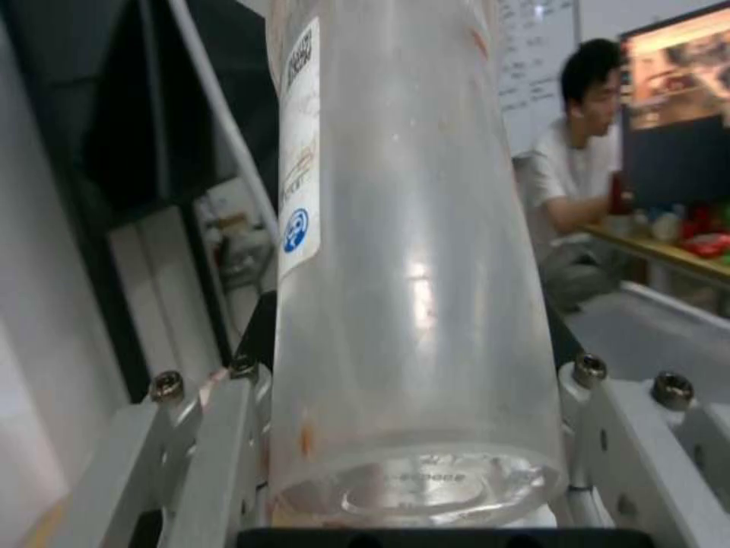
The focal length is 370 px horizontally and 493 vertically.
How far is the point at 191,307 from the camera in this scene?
1124 millimetres

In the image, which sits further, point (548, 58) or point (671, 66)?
point (548, 58)

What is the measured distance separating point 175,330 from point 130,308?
24.8 centimetres

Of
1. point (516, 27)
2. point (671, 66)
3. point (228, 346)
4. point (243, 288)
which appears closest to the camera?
point (671, 66)

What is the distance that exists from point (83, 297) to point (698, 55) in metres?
1.411

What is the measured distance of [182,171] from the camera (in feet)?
3.043

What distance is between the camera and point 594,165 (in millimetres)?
1397

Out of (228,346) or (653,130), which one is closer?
(653,130)

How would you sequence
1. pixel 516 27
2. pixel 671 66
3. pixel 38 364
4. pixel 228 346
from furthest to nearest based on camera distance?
pixel 516 27
pixel 228 346
pixel 671 66
pixel 38 364

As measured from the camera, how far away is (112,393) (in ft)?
2.613

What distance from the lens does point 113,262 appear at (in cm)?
73.2

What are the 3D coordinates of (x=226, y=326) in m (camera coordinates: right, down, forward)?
(-0.499, 0.138, 1.315)

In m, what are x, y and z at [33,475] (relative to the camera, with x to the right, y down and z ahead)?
(-0.557, 0.251, 0.613)

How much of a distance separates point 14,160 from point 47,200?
0.235 feet

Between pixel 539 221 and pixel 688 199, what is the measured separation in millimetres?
551

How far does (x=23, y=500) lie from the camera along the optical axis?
60.9 centimetres

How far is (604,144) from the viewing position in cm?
137.6

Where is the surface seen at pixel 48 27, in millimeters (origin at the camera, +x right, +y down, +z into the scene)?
(-505, -294, 580)

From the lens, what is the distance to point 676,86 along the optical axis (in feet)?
2.873

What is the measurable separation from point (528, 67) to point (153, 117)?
1942 millimetres

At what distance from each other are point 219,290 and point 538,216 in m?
1.210

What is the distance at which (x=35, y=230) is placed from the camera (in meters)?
0.667
